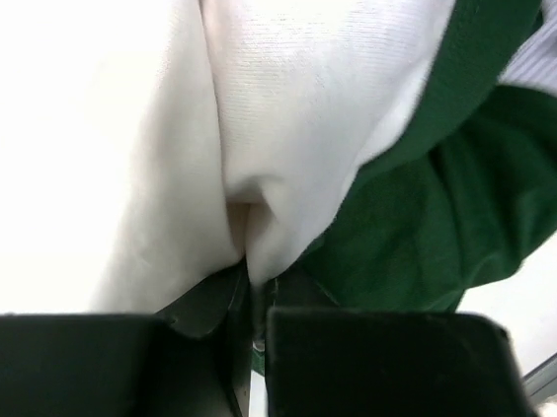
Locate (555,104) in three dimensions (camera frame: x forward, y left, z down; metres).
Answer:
(0.164, -0.119, -0.045)

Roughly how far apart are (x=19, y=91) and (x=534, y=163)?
0.212 metres

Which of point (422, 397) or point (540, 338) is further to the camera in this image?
point (540, 338)

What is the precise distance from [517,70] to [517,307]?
0.435ft

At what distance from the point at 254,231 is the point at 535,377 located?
23.4cm

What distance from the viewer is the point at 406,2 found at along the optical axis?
0.075 metres

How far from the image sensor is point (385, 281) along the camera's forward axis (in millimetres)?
170

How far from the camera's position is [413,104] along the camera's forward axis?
0.310 feet

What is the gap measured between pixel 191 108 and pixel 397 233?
0.111m

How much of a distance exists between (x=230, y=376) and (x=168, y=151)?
0.181ft

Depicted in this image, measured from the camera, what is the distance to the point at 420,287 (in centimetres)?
16.6

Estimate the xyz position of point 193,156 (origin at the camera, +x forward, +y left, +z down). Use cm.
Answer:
(9.3, 2.1, -1.3)

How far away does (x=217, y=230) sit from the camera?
0.328 ft

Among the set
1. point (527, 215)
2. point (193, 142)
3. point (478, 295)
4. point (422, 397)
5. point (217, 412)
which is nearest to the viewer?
point (422, 397)

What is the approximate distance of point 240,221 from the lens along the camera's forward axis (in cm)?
10.4

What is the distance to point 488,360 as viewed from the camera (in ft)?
0.104

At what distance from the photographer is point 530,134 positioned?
159mm

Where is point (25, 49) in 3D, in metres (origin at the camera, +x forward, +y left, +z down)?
(0.143, 0.096, -0.060)

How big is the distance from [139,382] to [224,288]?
0.179ft

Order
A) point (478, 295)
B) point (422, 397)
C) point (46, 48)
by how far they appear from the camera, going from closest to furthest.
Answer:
1. point (422, 397)
2. point (46, 48)
3. point (478, 295)

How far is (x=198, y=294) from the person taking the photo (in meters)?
0.091

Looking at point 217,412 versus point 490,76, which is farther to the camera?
point 490,76

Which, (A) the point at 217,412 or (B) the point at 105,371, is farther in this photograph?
(A) the point at 217,412
